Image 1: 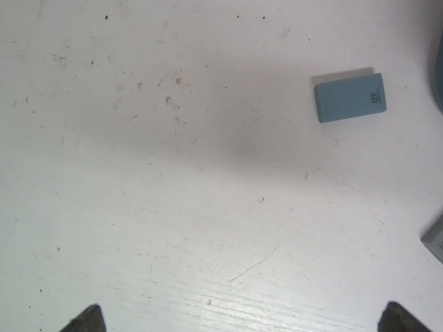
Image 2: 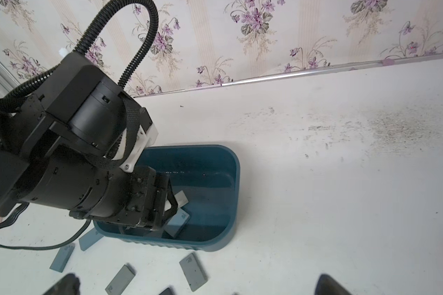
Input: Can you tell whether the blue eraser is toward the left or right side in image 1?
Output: right
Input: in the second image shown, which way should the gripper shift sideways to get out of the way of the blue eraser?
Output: right
